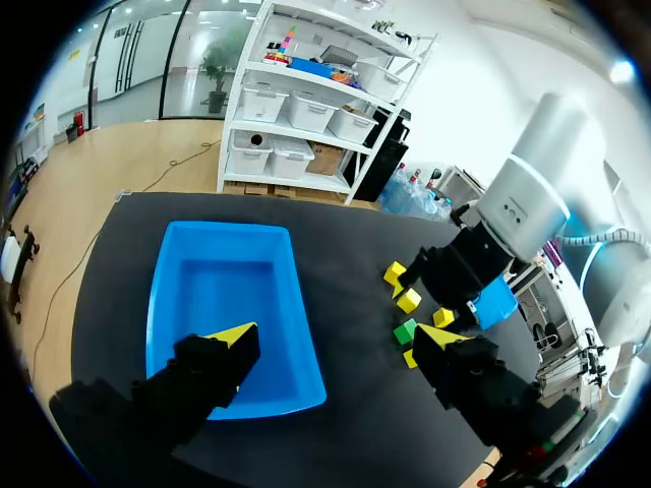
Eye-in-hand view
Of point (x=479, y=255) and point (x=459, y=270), point (x=479, y=255) is higher.
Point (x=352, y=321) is 0 centimetres above the table.
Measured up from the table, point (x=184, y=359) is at 18 centimetres.
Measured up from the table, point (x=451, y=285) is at 15 centimetres.
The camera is 27 centimetres above the table.
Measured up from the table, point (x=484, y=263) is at 20 centimetres.
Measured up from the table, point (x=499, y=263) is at 21 centimetres.
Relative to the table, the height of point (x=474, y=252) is 19 centimetres.
